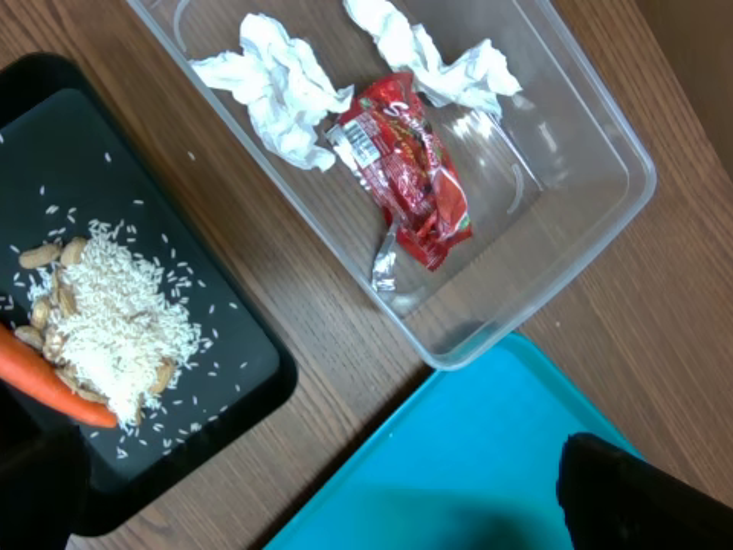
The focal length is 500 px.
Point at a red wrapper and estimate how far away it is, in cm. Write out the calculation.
Location: (387, 142)
Endpoints: (361, 94), (458, 240)
Size in pixels = sqrt((458 - 361)**2 + (240 - 94)**2) = 175 px
Actual size ~ 12.2 cm
Depth = focal length * actual size / size in pixels = 500 * 12.2 / 175 = 34.9 cm
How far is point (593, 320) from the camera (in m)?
0.413
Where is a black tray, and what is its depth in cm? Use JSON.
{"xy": [23, 150], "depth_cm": 33.0}
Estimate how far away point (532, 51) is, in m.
0.306
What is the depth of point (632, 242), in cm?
41.3
